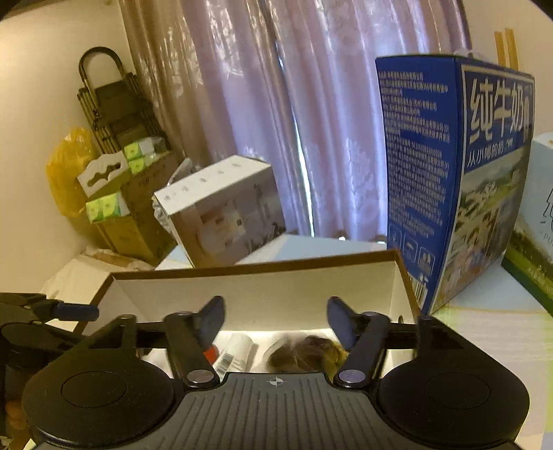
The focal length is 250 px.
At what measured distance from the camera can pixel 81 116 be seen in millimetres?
1100

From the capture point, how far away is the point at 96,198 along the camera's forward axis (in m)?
0.94

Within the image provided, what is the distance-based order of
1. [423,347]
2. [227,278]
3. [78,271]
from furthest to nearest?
1. [78,271]
2. [227,278]
3. [423,347]

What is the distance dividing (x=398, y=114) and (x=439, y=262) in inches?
5.67

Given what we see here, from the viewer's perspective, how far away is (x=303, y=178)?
4.354ft

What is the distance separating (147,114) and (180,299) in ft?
5.57

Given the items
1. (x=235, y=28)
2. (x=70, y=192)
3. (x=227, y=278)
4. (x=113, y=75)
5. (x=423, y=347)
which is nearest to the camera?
(x=423, y=347)

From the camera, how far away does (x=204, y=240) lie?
38.3cm

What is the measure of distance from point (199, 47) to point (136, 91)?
0.63m

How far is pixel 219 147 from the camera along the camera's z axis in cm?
143.8

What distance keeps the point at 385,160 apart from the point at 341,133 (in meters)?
0.24

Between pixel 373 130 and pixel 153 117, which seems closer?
pixel 373 130

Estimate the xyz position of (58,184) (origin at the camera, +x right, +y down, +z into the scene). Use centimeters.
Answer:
(-113.8, -28.7, 97.3)

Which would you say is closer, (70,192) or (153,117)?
(70,192)

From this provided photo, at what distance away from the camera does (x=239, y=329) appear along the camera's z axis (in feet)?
1.02

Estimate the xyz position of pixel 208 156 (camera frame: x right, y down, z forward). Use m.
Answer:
(-0.418, -0.507, 1.508)

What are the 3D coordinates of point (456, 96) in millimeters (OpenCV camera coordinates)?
(124, -98, 125)

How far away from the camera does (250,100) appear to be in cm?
119.0

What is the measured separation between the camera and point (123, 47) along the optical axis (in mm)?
1194

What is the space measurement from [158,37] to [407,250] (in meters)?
1.71

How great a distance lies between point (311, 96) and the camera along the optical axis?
3.491ft

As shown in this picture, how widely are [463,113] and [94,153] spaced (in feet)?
5.00

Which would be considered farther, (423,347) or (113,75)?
(113,75)
